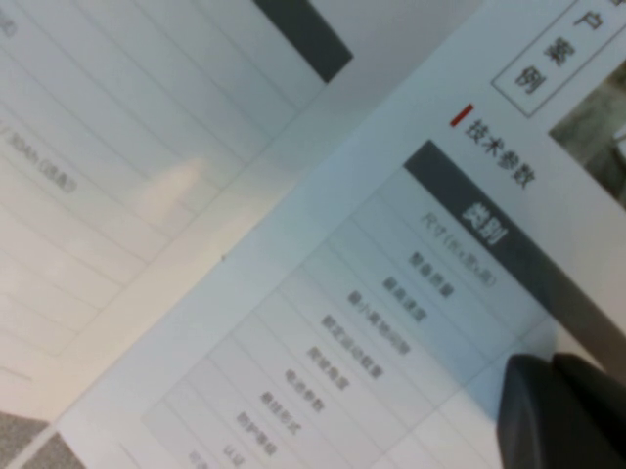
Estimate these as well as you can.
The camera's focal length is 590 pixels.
### Find the distance between the spot at column 221, row 313 and the camera. Report lengths in centimetres.
13.6

### What distance is the spot at column 551, row 14 from the camera at, in centimetres?
12.0

### is the spot at column 517, row 388 closer than 20 centimeters to the camera
yes

### What's the distance between the spot at column 551, row 14 and the spot at column 602, row 152, in centimetres?
3.0

### Quick one: depth of the spot at column 475, row 279, in centimetres?
12.5

### Depth estimate for the spot at column 602, row 152, please. Report lengths in centimetres.
11.9

